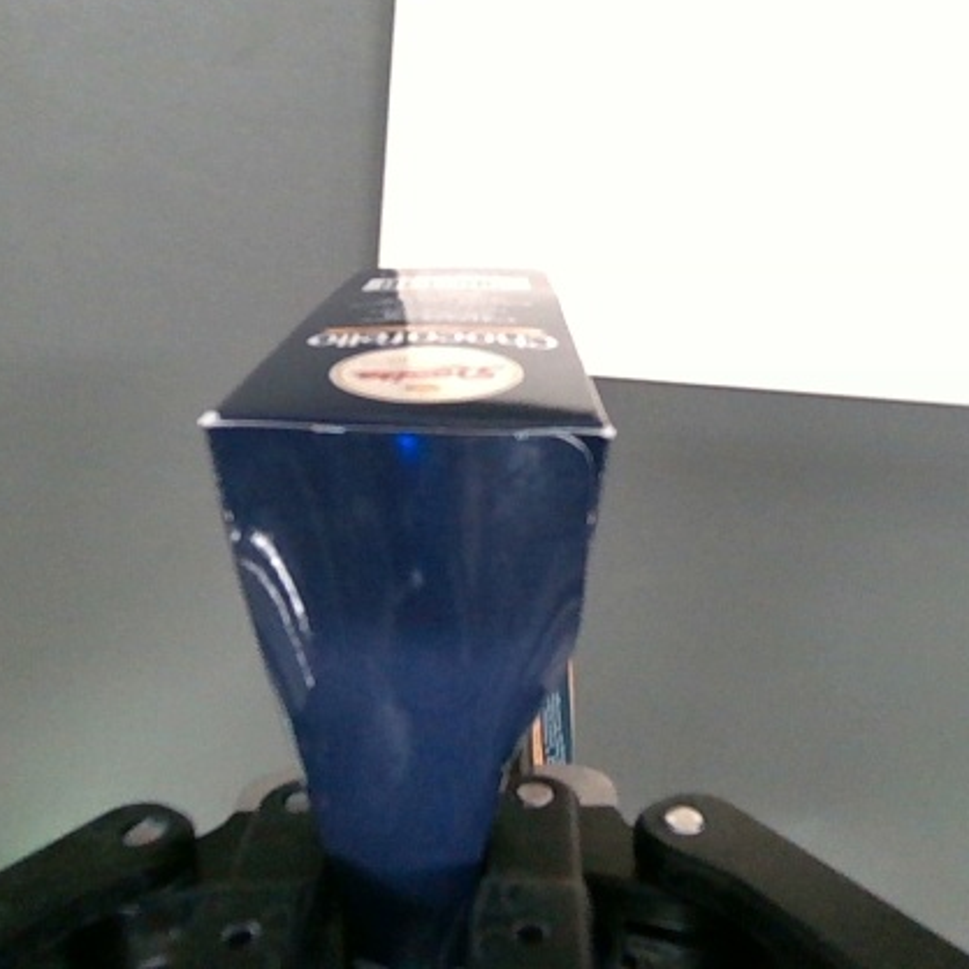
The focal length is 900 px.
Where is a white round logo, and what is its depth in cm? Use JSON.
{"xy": [411, 376], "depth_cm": 9.1}
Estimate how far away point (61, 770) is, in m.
0.519
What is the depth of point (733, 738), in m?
0.545
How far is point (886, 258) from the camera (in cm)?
45.8
